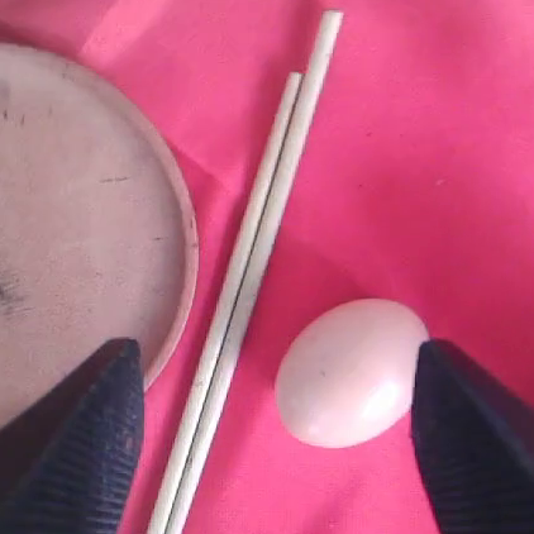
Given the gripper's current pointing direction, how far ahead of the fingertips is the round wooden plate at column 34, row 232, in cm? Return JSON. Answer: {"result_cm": 11.5}
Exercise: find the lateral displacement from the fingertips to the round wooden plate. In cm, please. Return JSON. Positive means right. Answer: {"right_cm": -8.9}
